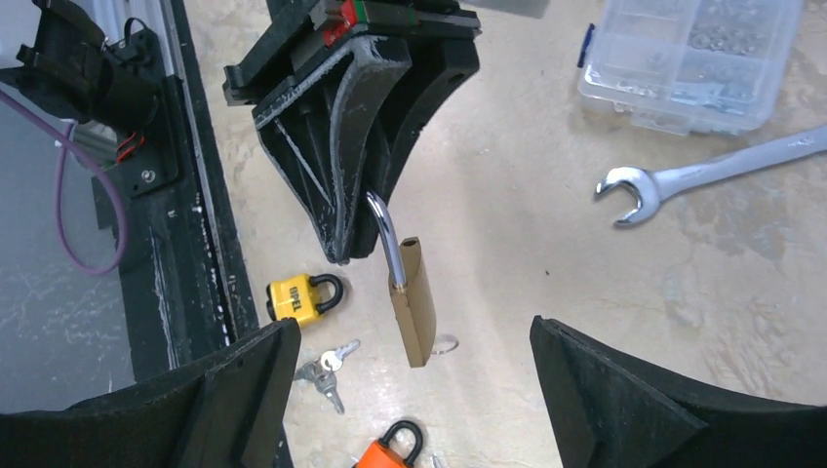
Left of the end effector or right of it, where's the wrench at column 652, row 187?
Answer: The wrench at column 652, row 187? right.
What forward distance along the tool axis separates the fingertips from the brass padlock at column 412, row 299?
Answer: The brass padlock at column 412, row 299: 59 millimetres.
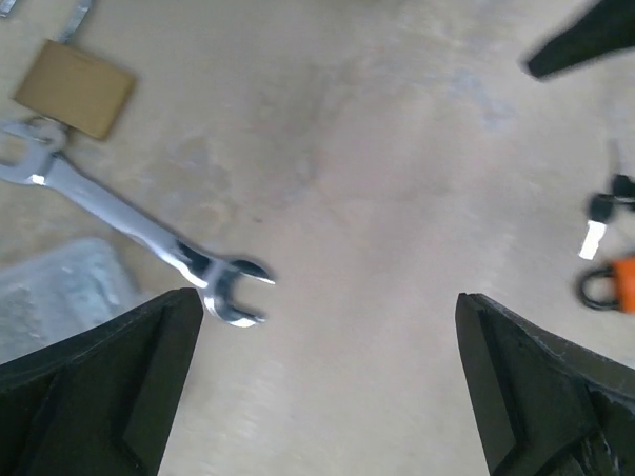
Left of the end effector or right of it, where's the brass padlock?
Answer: The brass padlock? left.
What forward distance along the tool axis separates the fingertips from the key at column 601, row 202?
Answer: The key at column 601, row 202: 178 millimetres.
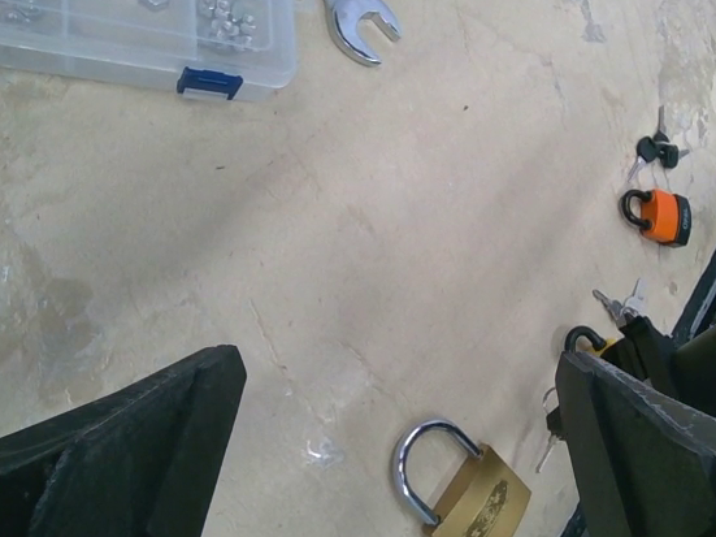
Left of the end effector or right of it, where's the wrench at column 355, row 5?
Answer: The wrench at column 355, row 5? left.
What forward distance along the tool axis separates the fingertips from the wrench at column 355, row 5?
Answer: The wrench at column 355, row 5: 280 millimetres.
